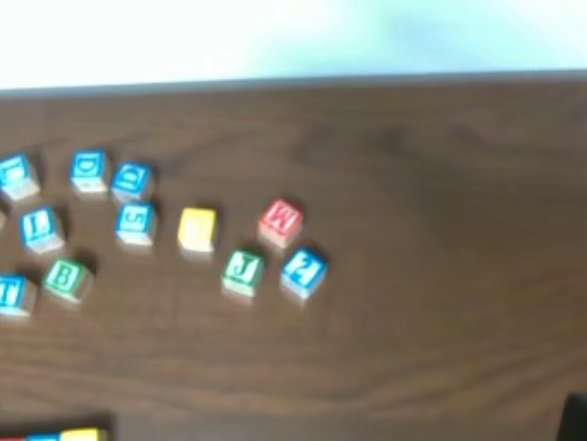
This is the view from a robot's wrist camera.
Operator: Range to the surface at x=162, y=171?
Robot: Close to 22.4 inches.
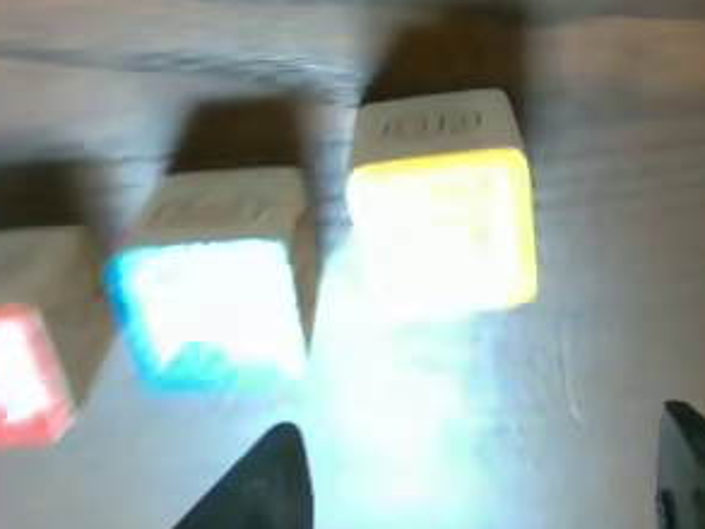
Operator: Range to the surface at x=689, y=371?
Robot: Close to 7.5 inches.
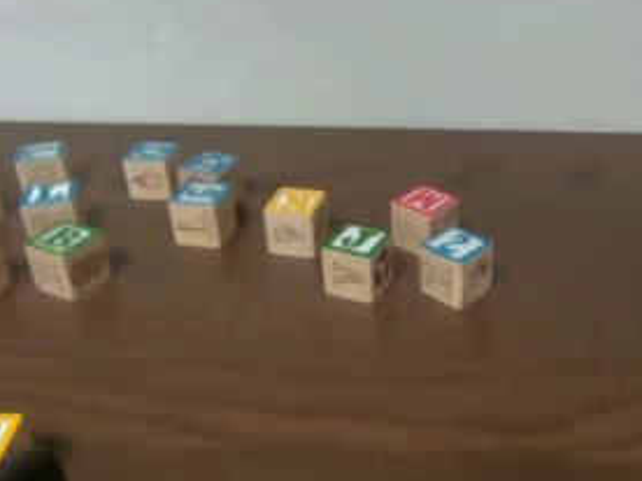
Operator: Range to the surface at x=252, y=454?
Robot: Close to 13.0 inches.
